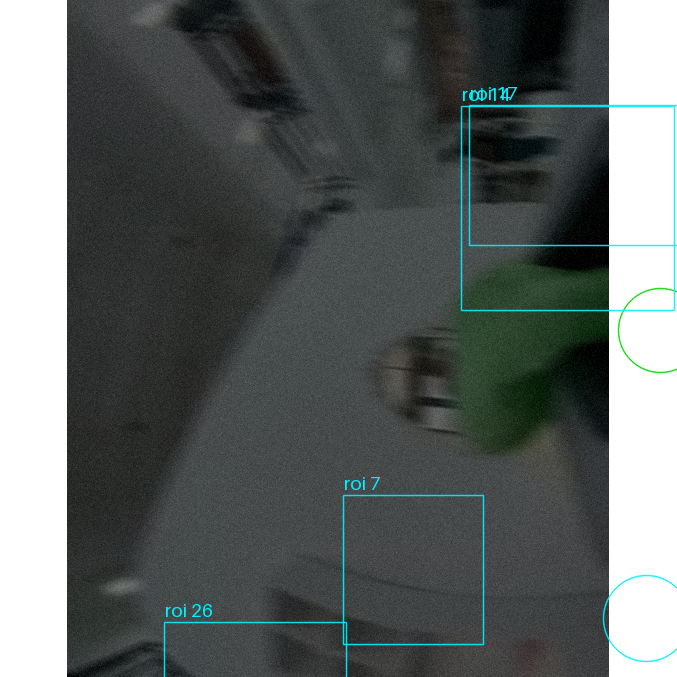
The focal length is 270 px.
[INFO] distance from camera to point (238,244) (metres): 5.65
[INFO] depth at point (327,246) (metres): 1.62
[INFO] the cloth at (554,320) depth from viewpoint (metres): 0.06
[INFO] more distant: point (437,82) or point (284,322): point (437,82)
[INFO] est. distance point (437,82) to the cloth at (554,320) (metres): 8.31
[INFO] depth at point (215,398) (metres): 1.77
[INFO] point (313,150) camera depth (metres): 3.46
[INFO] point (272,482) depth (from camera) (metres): 1.44
